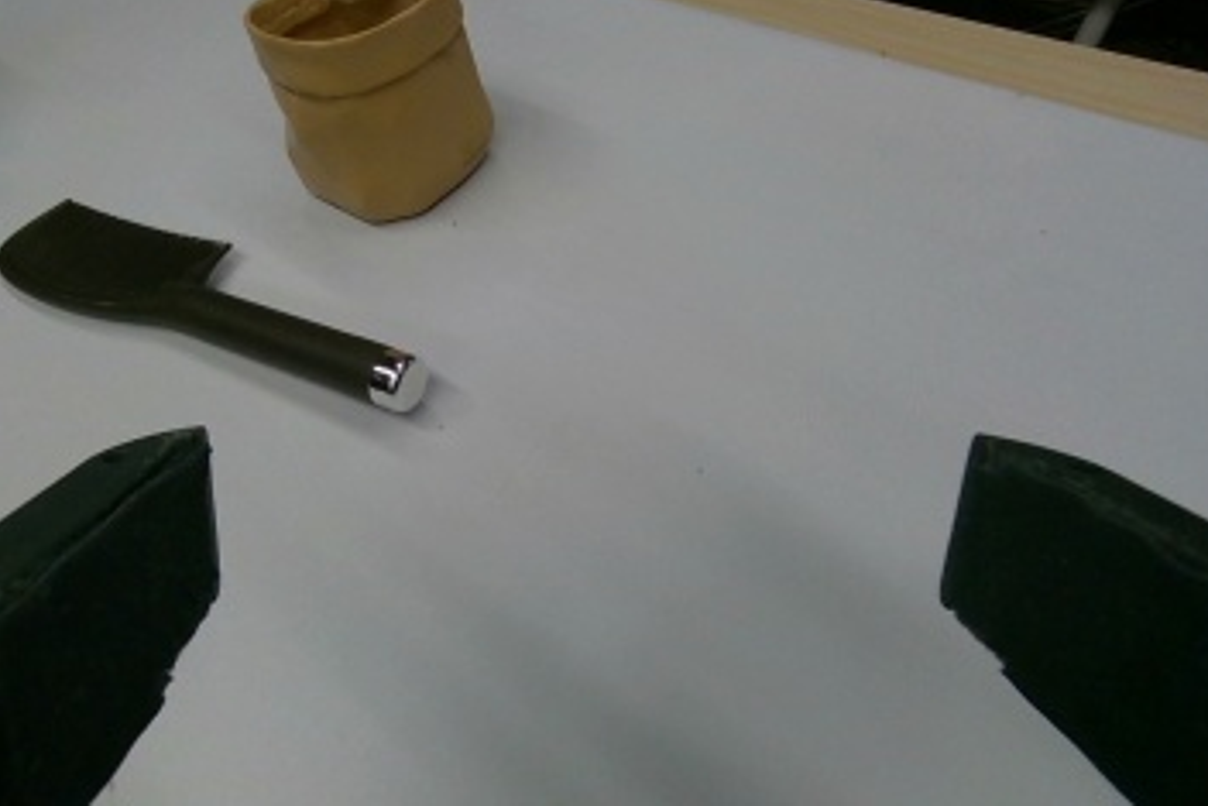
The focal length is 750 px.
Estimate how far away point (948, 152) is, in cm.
29.2
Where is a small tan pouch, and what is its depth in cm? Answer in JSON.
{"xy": [362, 42], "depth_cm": 24.7}
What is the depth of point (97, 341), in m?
0.28
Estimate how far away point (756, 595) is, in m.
0.19
